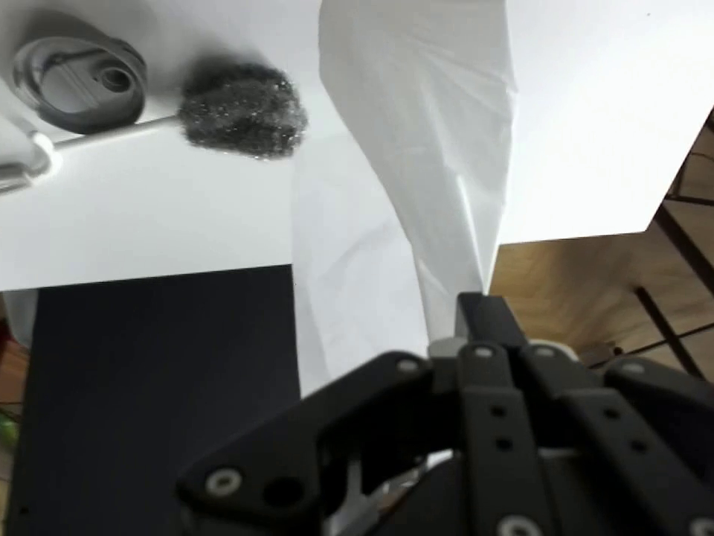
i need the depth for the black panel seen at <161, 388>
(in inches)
Roughly 26.1 inches.
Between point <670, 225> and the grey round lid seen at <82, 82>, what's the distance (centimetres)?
Roughly 144.3 centimetres.
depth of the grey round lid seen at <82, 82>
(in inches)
Roughly 16.2 inches.
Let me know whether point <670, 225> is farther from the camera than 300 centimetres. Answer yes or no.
No.
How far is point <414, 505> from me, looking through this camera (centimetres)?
Roughly 8.4 centimetres.
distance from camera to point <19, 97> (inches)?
Roughly 16.9 inches.
